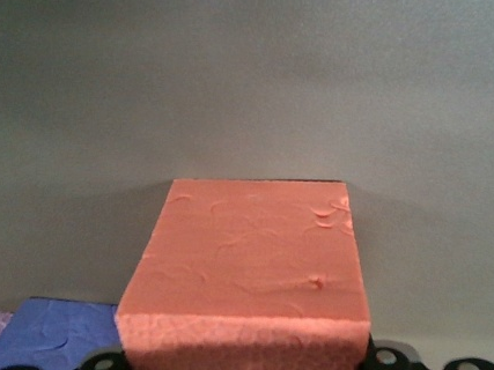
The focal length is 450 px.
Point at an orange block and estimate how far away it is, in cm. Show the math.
Position in the image: (242, 318)
Edge pixels: (121, 301), (366, 303)
Size in pixels = √((366 − 121)² + (303 − 301)²) = 245 px
Actual size ≈ 5.7 cm
Depth = focal length × actual size / size in pixels = 450 × 5.7 / 245 = 10.5 cm
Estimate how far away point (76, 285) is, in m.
0.178
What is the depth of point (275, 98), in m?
0.143
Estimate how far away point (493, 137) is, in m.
0.149
